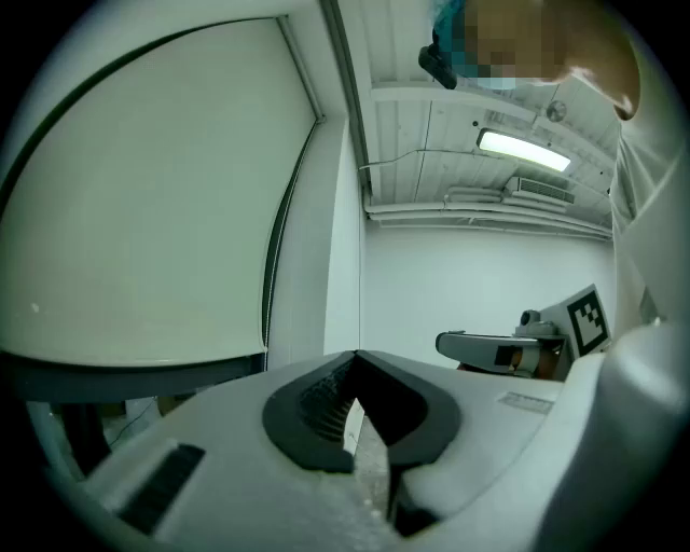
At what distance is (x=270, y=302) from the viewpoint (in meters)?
0.578

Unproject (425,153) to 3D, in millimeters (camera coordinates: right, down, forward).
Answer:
(790, -1237, 1339)

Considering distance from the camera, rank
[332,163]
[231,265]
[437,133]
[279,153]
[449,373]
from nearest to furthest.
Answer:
[449,373], [231,265], [279,153], [332,163], [437,133]

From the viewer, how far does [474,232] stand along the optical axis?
73.44 inches

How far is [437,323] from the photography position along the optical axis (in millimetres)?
1722

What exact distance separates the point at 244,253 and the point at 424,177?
2.008 m

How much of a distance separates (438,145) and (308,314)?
73.42 inches

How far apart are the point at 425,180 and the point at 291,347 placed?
6.937 ft

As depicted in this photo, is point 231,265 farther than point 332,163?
No

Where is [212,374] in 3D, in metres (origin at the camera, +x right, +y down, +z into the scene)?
(-0.383, 0.285, 0.341)

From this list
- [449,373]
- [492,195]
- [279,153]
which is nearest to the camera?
[449,373]

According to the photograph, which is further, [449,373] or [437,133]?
[437,133]

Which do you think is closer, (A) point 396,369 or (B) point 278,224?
(A) point 396,369

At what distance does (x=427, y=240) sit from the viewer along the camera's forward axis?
1.988 metres

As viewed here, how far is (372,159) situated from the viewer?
131.2 centimetres

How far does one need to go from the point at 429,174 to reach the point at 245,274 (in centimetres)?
204.3

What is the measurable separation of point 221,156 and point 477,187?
2464mm

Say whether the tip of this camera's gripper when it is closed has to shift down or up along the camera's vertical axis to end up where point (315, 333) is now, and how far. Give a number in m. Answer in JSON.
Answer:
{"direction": "down", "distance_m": 0.146}

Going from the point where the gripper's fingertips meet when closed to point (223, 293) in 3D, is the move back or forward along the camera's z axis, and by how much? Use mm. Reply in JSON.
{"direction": "forward", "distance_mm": 256}

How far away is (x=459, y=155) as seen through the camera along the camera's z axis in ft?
4.145

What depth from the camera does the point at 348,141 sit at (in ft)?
3.155

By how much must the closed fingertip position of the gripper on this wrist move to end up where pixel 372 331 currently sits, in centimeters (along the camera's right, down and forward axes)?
(28.5, 61.8, 174.1)

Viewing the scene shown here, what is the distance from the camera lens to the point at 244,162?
15.49 inches

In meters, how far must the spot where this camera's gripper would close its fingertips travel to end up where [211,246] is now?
0.422

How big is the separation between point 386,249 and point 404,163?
3.444 feet

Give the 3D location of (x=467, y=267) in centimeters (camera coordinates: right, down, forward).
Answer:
(151.3, -8.8, 179.0)

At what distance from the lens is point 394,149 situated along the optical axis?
1354mm
